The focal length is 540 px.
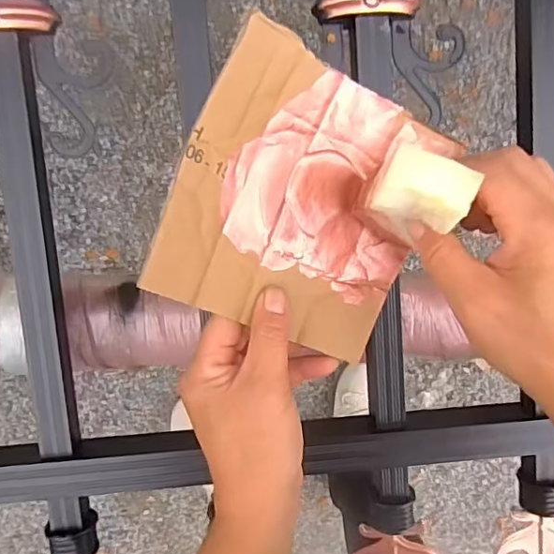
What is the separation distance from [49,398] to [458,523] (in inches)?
38.17

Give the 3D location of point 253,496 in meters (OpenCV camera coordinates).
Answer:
(-0.012, 0.113, 0.277)

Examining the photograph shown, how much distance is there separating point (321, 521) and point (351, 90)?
0.977 m

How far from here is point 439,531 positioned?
3.600ft

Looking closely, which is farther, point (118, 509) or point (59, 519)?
point (118, 509)

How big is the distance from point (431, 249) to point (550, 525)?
33.9cm

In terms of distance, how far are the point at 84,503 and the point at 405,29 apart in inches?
17.81

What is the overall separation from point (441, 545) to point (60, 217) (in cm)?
100.0

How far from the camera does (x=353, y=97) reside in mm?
312

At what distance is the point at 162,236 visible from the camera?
280 mm

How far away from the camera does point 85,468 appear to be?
17.37 inches

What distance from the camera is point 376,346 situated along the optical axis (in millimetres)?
448

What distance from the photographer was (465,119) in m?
1.048

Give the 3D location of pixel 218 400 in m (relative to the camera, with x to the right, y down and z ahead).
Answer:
(-0.031, 0.066, 0.288)

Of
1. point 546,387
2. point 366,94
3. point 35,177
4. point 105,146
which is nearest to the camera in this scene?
point 546,387

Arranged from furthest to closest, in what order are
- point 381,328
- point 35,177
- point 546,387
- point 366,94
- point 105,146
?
point 105,146 > point 381,328 > point 35,177 > point 366,94 > point 546,387

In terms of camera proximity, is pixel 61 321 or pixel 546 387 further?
pixel 61 321

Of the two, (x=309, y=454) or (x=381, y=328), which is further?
(x=309, y=454)

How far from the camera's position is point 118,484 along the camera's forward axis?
1.505ft

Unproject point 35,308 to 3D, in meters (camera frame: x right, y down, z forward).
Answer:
(-0.183, 0.024, 0.407)

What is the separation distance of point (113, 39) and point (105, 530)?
93.4cm

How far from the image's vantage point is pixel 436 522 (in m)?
1.096

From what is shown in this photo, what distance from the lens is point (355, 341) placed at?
0.336 m
